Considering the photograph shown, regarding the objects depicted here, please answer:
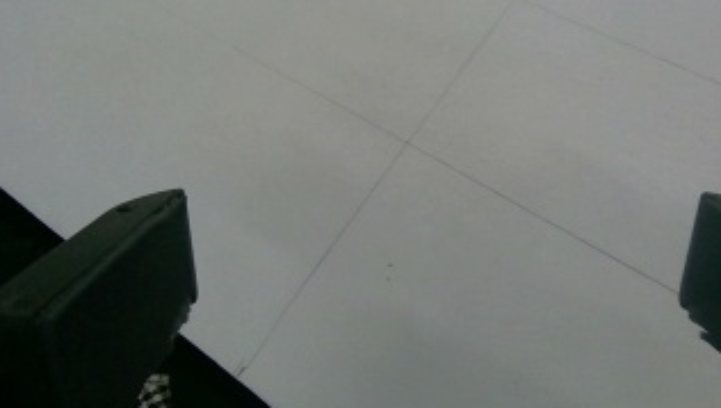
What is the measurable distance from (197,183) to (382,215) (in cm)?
7.9

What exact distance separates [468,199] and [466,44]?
76 millimetres

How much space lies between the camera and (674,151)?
0.190m

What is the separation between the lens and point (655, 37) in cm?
21.0

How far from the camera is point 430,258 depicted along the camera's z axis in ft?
0.614

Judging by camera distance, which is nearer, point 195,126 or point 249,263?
point 249,263

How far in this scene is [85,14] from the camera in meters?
0.255

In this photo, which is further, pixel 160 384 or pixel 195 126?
pixel 195 126

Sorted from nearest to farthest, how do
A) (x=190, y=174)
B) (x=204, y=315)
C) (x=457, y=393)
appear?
(x=457, y=393)
(x=204, y=315)
(x=190, y=174)

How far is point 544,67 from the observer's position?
8.32 inches

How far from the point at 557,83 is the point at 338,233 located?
114 mm

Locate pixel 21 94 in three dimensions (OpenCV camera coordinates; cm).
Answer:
(-16.0, -5.2, 24.0)

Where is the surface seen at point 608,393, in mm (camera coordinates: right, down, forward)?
(83, 63, 163)

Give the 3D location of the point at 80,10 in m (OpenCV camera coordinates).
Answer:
(-0.143, -0.100, 0.257)

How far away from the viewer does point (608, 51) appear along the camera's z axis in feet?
0.689

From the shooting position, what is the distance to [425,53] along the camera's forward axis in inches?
8.72

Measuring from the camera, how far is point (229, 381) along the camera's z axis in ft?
0.597

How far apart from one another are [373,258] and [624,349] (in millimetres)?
93

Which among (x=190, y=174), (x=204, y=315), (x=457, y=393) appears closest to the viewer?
(x=457, y=393)

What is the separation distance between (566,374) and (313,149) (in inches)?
5.07

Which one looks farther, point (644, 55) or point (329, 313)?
point (644, 55)

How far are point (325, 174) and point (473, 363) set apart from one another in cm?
9.2

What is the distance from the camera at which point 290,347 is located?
0.182 meters
